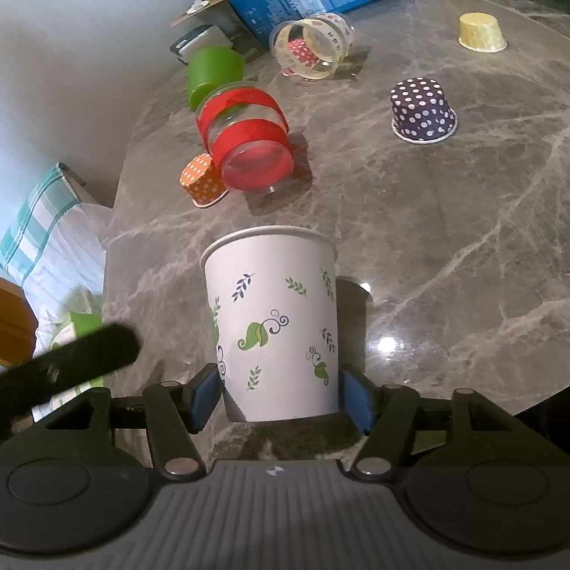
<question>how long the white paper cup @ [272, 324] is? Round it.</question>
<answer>Approx. 7 centimetres.</answer>
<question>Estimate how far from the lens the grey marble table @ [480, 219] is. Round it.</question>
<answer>Approx. 15 centimetres.</answer>
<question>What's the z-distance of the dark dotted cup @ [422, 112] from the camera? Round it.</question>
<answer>Approx. 17 centimetres.</answer>
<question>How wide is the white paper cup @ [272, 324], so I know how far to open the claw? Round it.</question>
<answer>Approx. 5 centimetres.</answer>
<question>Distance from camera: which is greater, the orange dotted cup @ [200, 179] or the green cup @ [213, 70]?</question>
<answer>The green cup.</answer>
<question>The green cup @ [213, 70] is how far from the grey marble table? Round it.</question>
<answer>Approx. 31 centimetres.</answer>
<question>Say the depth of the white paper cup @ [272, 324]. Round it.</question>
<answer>Approx. 12 centimetres.</answer>
